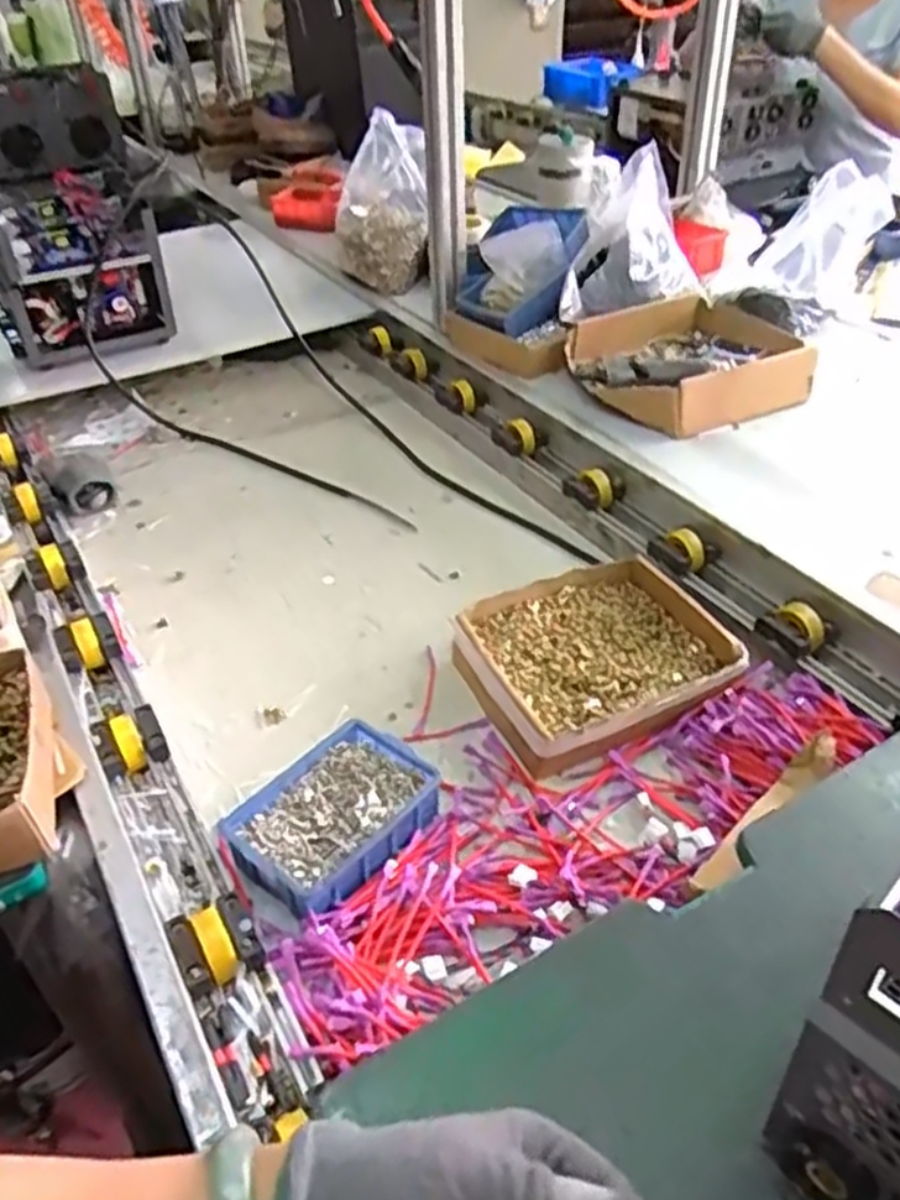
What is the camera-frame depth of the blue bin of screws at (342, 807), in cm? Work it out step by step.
Edge pixels: (249, 880), (409, 746)
Real size across the line of sight ≈ 16.0 cm
Size in the image = √((409 − 249)² + (880 − 746)²) = 209 px
Focal length ≈ 880 px
Distance from the camera = focal length × real size ÷ size in the image = 880 × 16.0 ÷ 209 = 67.4 cm
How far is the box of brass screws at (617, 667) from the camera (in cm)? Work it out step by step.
Edge pixels: (482, 709), (702, 607)
Real size across the line of sight ≈ 22.3 cm
Size in the image = √((702 − 482)² + (709 − 607)²) = 242 px
Distance from the camera = focal length × real size ÷ size in the image = 880 × 22.3 ÷ 242 = 81.1 cm
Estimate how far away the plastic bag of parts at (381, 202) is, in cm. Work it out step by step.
Edge pixels: (381, 108), (381, 294)
Real size across the line of sight ≈ 30.1 cm
Size in the image = 294 − 108 = 186 px
Distance from the camera = focal length × real size ÷ size in the image = 880 × 30.1 ÷ 186 = 142.4 cm
